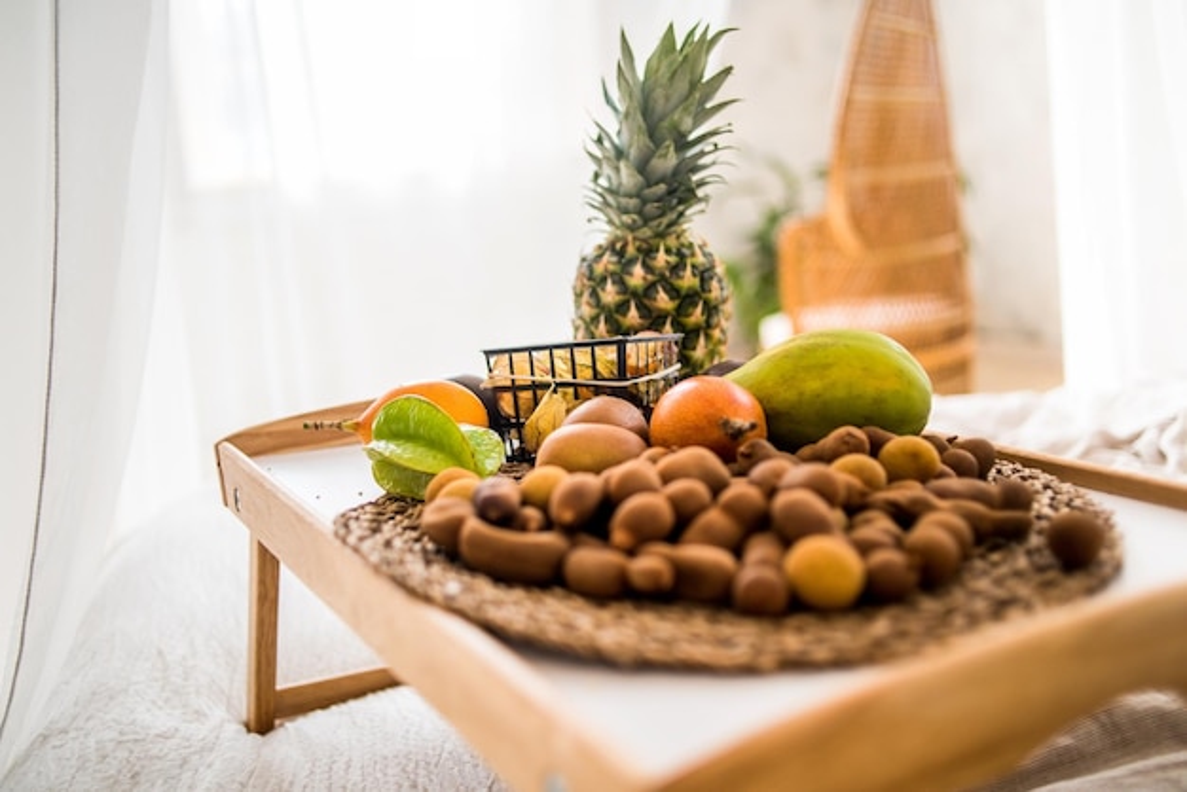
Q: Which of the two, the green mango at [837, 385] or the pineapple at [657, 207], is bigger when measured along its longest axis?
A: the pineapple
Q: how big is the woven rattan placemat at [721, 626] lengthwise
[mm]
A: ~355 mm
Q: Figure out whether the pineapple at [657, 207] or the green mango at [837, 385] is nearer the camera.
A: the green mango
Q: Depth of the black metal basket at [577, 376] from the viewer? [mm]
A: ~1120 mm
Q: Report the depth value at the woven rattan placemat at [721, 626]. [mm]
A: ~774 mm
